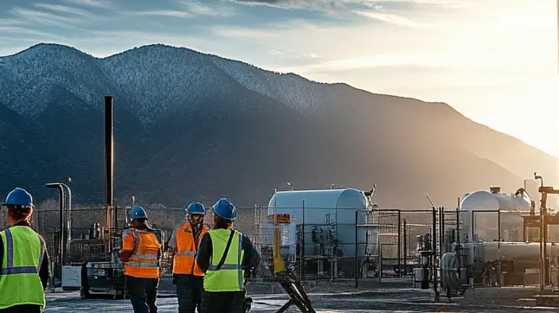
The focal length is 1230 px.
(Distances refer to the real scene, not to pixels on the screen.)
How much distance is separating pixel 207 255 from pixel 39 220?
68.6m

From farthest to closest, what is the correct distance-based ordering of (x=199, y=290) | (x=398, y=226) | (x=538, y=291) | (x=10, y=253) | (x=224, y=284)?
(x=398, y=226) → (x=538, y=291) → (x=199, y=290) → (x=224, y=284) → (x=10, y=253)

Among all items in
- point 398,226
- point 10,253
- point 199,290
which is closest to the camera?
point 10,253

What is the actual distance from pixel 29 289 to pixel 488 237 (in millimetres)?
34264

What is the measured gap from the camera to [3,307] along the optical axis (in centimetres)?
1097

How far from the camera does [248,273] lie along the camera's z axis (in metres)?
13.8

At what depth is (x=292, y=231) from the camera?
48020 millimetres

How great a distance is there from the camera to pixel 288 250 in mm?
47227

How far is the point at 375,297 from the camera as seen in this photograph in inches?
1252

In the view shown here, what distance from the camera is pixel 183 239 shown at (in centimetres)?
1664

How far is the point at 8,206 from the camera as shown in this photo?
37.3ft

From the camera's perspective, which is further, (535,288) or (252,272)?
(535,288)

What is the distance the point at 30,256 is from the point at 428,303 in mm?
18050

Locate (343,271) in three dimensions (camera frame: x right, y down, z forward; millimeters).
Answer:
(2473, 4422, 47005)

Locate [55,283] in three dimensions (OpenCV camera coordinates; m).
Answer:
(-6.89, 3.91, 38.22)

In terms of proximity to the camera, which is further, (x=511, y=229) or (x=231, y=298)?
(x=511, y=229)

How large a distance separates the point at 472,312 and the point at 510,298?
451 cm

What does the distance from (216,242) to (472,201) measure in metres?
32.5

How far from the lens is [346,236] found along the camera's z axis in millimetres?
46911

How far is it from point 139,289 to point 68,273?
18735 mm

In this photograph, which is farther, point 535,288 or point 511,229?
point 511,229

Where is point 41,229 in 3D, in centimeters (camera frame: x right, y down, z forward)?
(-1515, 464, 7882)

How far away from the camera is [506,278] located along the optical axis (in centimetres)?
3874
